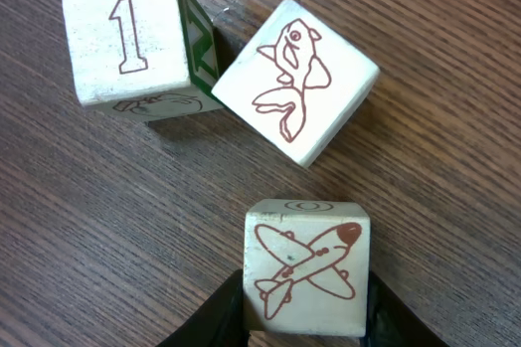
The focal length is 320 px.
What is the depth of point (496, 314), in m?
0.104
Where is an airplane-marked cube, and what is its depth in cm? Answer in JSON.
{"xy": [306, 237], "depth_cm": 8.0}
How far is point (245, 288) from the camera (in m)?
0.080
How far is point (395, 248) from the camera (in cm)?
10.6
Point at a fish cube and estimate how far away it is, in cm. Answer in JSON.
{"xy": [295, 84], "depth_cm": 7.7}
